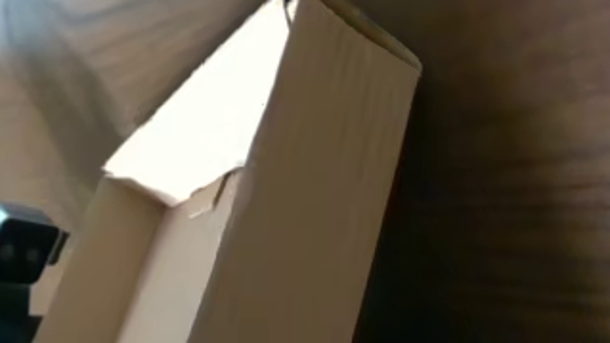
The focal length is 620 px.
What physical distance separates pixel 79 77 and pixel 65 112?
2.15 inches

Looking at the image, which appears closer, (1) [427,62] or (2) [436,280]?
(1) [427,62]

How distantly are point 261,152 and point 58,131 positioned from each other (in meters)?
0.357

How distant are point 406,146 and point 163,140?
4.28 inches

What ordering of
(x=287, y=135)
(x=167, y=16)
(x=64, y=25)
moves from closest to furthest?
(x=287, y=135) → (x=167, y=16) → (x=64, y=25)

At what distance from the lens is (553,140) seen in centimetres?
14.8

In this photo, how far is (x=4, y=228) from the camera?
1.036ft

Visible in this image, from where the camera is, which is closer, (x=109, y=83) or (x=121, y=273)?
(x=121, y=273)

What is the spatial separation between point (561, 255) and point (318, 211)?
0.196ft

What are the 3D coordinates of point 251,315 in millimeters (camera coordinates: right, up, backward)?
(-11, -29, -124)

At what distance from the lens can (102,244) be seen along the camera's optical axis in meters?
0.300

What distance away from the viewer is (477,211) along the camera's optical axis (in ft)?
0.561

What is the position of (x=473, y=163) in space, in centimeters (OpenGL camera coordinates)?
(4.1, 0.2, -16.7)

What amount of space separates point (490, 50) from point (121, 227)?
0.212 metres

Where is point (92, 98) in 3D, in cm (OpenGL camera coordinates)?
(-12.8, 4.4, -36.0)

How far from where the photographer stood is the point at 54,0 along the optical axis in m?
0.355

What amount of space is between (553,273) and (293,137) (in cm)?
7.2

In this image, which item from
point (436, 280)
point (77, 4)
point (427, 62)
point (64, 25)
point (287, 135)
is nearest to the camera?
point (287, 135)

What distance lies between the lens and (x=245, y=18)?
218 millimetres

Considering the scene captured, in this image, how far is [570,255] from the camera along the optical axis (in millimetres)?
155

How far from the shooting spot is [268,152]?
0.134 meters

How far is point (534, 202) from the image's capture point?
6.19 inches

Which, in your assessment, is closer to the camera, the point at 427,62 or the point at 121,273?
the point at 427,62
